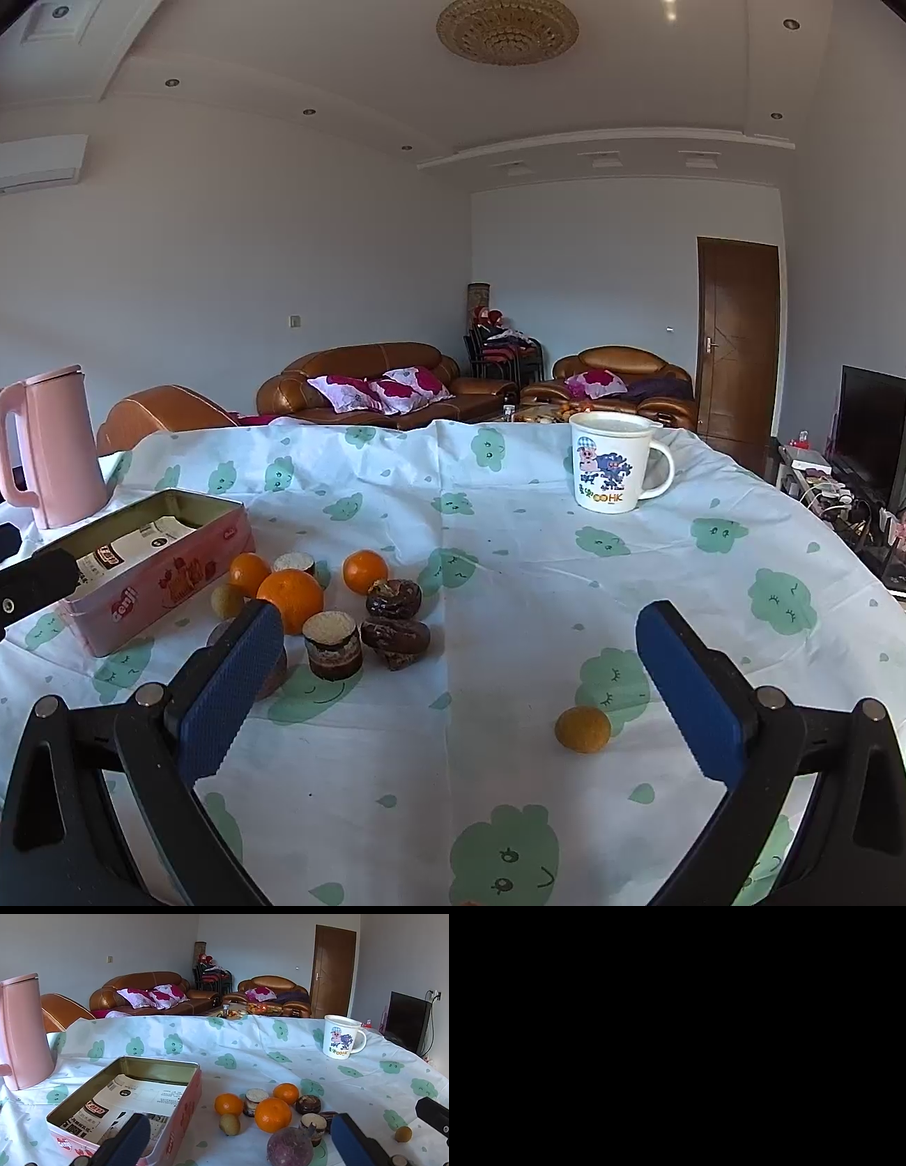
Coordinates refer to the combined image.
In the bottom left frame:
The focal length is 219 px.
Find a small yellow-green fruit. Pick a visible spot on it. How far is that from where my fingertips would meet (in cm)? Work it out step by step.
Where the fingertips would meet: pixel (239, 1110), depth ~ 13.1 cm
Small yellow-green fruit: pixel (230, 1124), depth ~ 24.9 cm
Ahead = object depth - fingertip depth = 24.9 - 13.1 = 11.8 cm
Right of the fingertips ~ -1.1 cm
Down from the fingertips ~ 4.9 cm
Distance = sqrt(ahead**2 + right**2 + down**2) = sqrt(11.8**2 + (-1.1)**2 + 4.9**2) = 12.8 cm
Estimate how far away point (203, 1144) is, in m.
0.238
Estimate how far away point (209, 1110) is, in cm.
29.9
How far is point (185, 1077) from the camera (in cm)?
34.5
